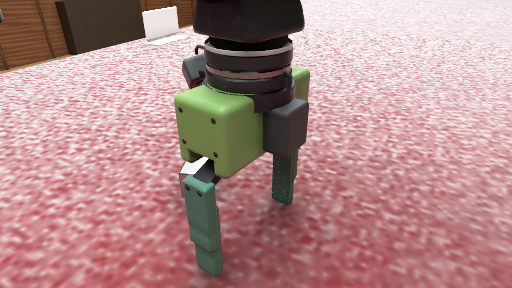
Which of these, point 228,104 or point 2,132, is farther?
point 2,132

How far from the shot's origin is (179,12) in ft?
16.444

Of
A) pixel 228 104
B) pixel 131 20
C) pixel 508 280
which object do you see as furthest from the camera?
pixel 131 20

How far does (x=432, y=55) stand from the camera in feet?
2.923

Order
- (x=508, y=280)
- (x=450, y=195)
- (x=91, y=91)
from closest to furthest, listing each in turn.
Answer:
1. (x=508, y=280)
2. (x=450, y=195)
3. (x=91, y=91)

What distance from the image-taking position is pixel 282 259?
11.54 inches

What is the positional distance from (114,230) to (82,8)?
3962 mm

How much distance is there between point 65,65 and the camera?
0.797 metres

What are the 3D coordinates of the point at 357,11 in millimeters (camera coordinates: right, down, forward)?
(482, -630, 1575)

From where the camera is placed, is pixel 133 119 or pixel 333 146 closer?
pixel 333 146

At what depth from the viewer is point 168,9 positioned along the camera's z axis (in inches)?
40.14

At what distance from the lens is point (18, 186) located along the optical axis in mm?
383

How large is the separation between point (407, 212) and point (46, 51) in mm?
4070

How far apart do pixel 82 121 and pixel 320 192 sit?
395mm

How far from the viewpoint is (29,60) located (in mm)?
3369

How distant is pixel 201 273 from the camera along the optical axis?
0.280 m

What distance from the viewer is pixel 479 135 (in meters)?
0.497

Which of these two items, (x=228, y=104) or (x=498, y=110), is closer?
(x=228, y=104)

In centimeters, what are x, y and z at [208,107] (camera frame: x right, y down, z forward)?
(-3.0, -2.3, 20.7)

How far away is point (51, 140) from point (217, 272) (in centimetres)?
35.1

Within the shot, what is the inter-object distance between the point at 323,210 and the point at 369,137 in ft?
0.616

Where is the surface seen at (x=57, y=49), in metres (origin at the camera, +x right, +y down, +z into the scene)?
(-2.147, -1.022, 3.583)

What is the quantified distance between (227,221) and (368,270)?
138mm
